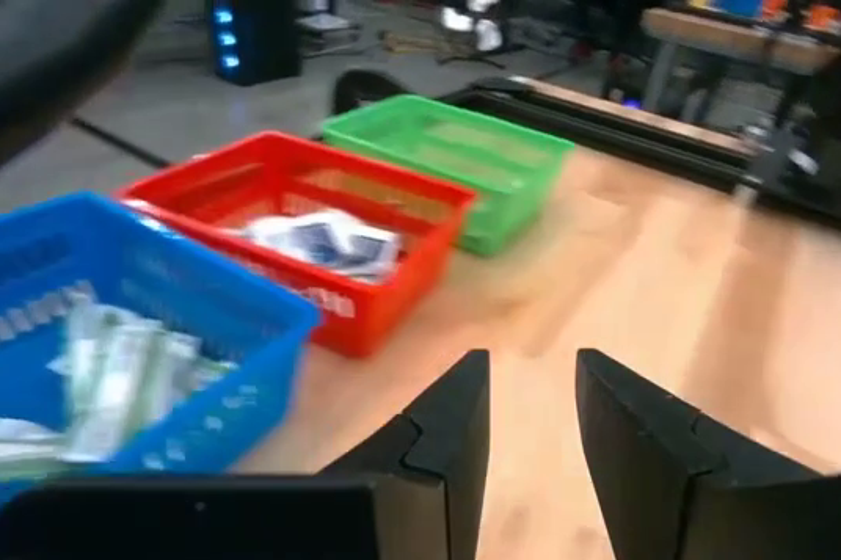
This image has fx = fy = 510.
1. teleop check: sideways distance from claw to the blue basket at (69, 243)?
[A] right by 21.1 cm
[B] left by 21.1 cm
[B]
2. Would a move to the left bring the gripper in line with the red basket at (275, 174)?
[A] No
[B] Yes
[B]
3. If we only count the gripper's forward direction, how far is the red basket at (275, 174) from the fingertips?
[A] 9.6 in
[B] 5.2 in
[A]
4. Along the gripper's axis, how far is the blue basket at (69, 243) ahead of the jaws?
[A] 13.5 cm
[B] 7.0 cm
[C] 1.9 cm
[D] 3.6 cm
[A]
